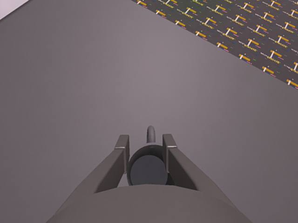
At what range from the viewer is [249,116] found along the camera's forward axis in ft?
1.233

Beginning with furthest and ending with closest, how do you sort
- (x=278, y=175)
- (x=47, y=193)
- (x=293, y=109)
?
(x=293, y=109) → (x=278, y=175) → (x=47, y=193)

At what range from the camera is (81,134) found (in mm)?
340

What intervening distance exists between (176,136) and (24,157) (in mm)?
292

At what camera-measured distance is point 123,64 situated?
406mm

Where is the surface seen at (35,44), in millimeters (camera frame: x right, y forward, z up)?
(-273, 413, 163)

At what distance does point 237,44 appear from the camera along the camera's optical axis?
1.513 m

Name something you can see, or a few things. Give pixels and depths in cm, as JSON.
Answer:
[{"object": "mug", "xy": [147, 164], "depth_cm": 32.3}]

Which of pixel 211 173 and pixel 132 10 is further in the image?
pixel 132 10

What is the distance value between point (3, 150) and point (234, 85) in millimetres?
499

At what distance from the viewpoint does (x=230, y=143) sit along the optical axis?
351mm

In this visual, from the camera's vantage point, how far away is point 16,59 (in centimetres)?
39.5

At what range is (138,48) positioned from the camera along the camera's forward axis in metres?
0.427

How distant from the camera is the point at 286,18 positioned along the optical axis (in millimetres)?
1672

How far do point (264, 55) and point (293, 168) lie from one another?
1479mm

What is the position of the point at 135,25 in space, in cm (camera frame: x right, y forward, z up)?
(-3.5, 45.4, 23.0)

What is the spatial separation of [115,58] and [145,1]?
5.064ft

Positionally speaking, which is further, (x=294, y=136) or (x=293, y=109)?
(x=293, y=109)
